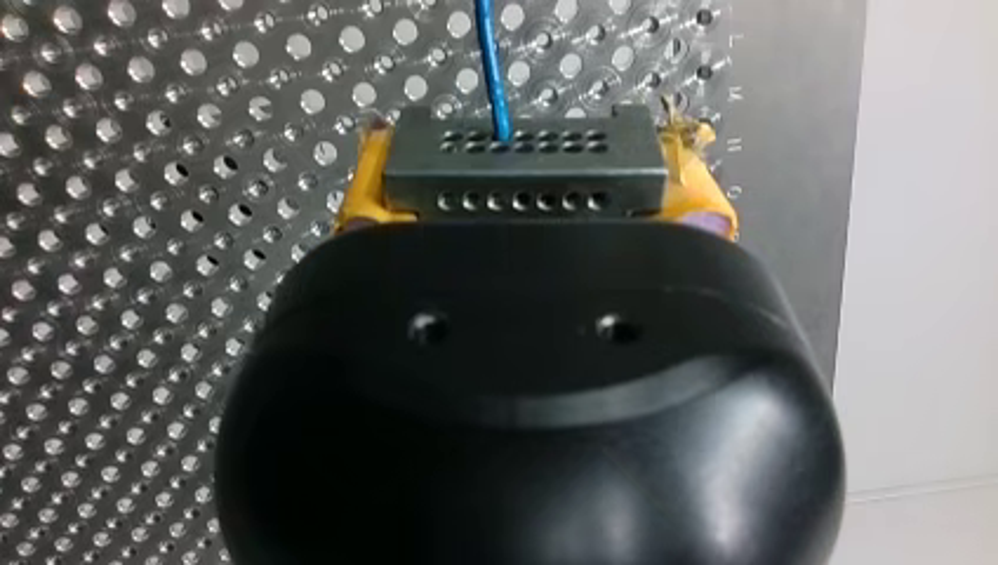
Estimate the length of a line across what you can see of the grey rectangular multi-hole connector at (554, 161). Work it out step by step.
True size ≈ 4.9 cm
Opposite edges: (386, 164), (662, 160)
Apparent size = sqrt((662 - 386)^2 + (164 - 160)^2) = 276 px
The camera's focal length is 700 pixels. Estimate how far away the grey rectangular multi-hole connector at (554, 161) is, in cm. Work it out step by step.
Depth = focal length * true size / apparent size = 700 * 4.9 / 276 = 12.4 cm
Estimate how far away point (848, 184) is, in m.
0.297
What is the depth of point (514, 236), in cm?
8.8
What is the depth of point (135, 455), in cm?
34.3
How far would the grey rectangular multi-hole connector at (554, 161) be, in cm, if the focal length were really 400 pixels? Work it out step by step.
Depth = focal length * true size / apparent size = 400 * 4.9 / 276 = 7.1 cm
